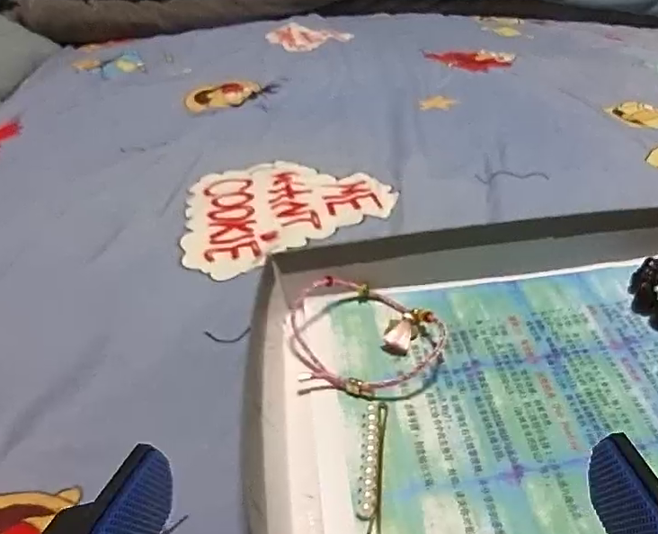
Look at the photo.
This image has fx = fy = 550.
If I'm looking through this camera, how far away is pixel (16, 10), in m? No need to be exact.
0.97
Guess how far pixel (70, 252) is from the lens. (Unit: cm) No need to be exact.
35
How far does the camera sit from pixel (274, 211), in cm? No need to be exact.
38
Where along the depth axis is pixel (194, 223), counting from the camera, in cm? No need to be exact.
37
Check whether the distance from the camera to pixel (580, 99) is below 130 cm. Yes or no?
Yes.
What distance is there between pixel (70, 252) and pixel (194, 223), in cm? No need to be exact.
9
